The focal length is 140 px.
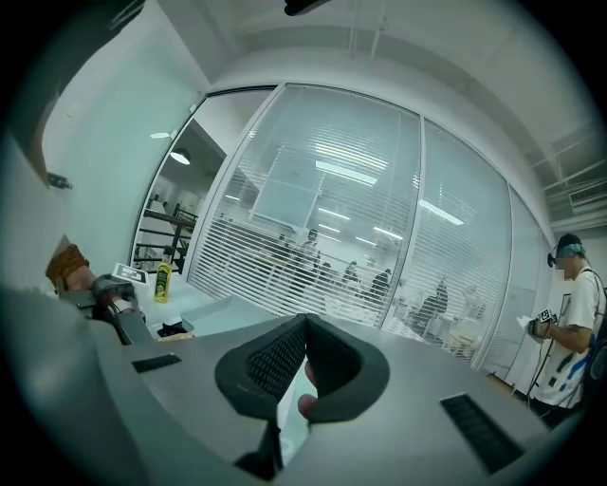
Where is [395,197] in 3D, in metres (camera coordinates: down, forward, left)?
(-0.228, 0.629, -0.439)

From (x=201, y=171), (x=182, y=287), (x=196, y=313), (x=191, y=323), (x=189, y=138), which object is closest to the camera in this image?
(x=191, y=323)

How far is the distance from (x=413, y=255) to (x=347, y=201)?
1.326 ft

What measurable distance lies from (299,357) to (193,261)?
88.2cm

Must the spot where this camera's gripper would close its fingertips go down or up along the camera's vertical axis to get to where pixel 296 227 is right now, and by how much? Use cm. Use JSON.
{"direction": "up", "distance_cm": 13.2}

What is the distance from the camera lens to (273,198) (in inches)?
27.90

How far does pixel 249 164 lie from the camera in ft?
2.411

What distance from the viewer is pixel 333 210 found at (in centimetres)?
66.6

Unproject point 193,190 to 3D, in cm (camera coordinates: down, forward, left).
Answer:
(-94.0, 204.3, 199.1)

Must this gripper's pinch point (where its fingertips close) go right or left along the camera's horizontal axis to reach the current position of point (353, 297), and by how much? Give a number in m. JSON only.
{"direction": "right", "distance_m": 0.218}

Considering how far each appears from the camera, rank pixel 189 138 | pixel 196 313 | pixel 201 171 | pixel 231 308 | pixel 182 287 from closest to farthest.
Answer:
pixel 196 313
pixel 231 308
pixel 182 287
pixel 189 138
pixel 201 171

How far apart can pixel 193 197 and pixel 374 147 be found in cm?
273.8

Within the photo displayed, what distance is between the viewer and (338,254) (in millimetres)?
641

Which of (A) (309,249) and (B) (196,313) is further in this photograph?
(A) (309,249)

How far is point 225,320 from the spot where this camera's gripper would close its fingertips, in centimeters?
31.4

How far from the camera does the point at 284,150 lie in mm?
724

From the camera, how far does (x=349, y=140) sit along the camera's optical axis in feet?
2.258

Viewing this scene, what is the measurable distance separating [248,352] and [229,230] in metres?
0.764

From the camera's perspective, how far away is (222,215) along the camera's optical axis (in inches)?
28.37

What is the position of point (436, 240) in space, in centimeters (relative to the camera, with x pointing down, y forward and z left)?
(-1.6, 57.4, -65.4)

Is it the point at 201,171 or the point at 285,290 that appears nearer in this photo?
the point at 285,290

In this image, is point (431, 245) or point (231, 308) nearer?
point (231, 308)

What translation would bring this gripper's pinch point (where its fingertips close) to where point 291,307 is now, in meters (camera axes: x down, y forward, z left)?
(0.240, 0.524, 0.062)

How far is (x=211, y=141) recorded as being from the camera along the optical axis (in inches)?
58.61

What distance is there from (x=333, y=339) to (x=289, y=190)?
716mm

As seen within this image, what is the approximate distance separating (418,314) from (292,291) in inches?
24.68

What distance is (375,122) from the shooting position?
684mm
